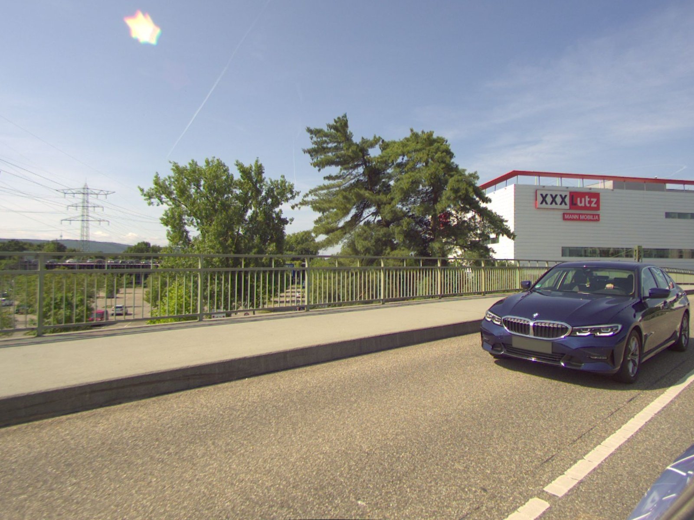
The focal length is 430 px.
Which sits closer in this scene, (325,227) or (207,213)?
(325,227)

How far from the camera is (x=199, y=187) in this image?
44039 millimetres

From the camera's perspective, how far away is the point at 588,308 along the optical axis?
5.41 meters

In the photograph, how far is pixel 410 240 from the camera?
2194 cm

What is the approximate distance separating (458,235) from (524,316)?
15.8 metres

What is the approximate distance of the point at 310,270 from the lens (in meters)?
9.76

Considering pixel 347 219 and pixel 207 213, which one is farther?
pixel 207 213

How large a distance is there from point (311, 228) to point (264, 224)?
82.0ft

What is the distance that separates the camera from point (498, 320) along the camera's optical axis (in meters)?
6.10

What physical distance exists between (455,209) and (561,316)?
55.0ft

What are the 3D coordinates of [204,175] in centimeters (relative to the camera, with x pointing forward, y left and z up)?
(4467, 1492, 855)

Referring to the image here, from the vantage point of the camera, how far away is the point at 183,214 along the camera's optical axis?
47954 mm

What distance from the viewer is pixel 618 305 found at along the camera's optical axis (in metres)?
5.42

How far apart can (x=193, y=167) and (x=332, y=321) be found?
39084 mm

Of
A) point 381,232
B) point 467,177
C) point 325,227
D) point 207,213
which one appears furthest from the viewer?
point 207,213

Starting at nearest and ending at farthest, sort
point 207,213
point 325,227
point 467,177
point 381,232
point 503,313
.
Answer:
point 503,313 < point 467,177 < point 381,232 < point 325,227 < point 207,213

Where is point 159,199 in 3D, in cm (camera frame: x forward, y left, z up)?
(4457, 1965, 607)

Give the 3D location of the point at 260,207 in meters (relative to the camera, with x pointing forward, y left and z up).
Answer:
(46.74, 9.54, 5.55)

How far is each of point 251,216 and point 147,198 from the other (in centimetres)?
1085

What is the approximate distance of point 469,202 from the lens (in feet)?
71.2

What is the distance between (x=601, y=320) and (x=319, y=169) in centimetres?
2296

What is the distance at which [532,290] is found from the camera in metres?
7.27

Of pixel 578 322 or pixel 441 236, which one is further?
pixel 441 236
